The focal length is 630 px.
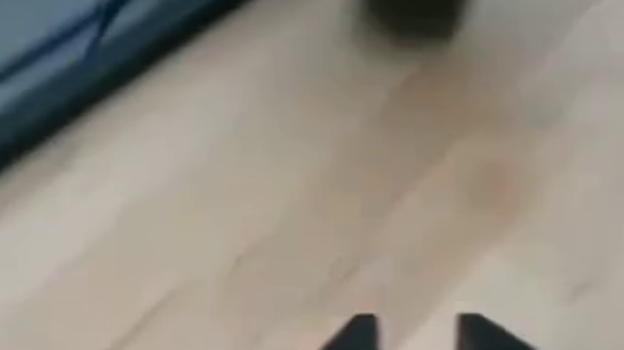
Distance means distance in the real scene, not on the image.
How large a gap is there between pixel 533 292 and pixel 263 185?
136 mm

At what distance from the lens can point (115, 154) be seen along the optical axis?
329mm

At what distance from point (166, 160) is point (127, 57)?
0.08 m

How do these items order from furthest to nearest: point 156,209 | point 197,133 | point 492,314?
point 197,133, point 156,209, point 492,314

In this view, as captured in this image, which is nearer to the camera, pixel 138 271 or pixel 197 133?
pixel 138 271

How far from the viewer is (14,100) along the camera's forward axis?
356 millimetres

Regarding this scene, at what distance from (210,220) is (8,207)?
100 mm

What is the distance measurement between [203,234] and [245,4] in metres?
0.16

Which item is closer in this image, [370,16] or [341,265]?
[341,265]

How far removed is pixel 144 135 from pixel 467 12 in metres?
0.19

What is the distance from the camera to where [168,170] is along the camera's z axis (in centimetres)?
32.0

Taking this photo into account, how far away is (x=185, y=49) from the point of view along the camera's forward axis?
1.224 ft

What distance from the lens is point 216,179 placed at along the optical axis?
314 mm

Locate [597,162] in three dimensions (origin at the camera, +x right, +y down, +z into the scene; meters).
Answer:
(0.141, -0.006, 0.301)

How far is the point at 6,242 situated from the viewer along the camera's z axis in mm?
302

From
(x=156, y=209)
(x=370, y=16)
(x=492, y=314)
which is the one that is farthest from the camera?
(x=370, y=16)

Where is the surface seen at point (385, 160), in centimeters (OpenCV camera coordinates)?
(3.7, -0.7, 31.2)

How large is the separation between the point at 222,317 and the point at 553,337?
0.459 ft

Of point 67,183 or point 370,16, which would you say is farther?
point 370,16

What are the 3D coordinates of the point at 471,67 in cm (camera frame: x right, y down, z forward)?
(8.8, -5.9, 34.7)

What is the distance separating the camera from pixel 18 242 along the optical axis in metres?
0.30

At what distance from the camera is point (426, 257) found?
10.92 inches

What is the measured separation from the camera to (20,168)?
1.076 feet
